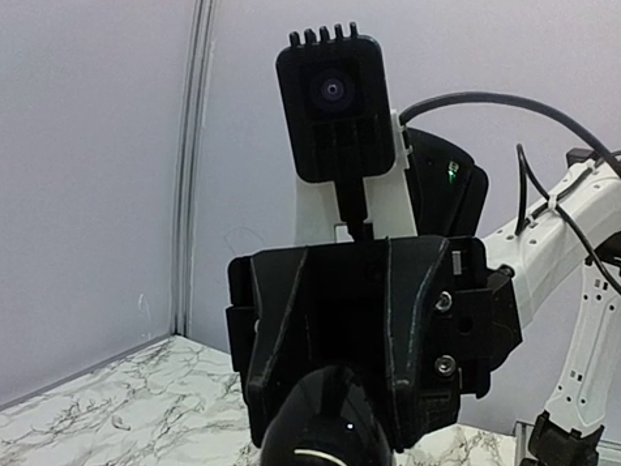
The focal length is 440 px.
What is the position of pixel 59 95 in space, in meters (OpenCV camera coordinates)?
(-0.393, -0.221, 0.595)

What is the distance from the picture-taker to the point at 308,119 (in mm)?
152

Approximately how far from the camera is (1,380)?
55.4cm

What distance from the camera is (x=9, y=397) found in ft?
1.850

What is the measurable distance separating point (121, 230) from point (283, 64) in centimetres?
71.3

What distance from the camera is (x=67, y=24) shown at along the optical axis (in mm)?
574

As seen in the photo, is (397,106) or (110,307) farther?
(110,307)

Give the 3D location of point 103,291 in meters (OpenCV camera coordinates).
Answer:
(-0.381, 0.103, 0.746)

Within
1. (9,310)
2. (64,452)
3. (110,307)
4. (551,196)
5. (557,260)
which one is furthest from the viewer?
(110,307)

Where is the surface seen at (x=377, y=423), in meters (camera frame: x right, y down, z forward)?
(0.012, 0.032, 0.070)

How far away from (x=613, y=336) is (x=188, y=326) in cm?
84.2

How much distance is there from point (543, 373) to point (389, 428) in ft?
2.304

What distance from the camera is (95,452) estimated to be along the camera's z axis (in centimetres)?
48.7

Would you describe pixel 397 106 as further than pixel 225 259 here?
No

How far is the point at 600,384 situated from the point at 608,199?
0.214 m

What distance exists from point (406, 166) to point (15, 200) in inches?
24.21

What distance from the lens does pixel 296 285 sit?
126mm

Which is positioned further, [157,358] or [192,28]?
[192,28]

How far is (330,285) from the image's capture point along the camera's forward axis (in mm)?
153

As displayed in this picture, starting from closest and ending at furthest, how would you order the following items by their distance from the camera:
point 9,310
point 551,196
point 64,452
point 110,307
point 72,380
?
1. point 551,196
2. point 64,452
3. point 9,310
4. point 72,380
5. point 110,307

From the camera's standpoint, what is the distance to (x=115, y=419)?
1.864ft

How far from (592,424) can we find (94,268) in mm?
791

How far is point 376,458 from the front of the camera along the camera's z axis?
61 millimetres
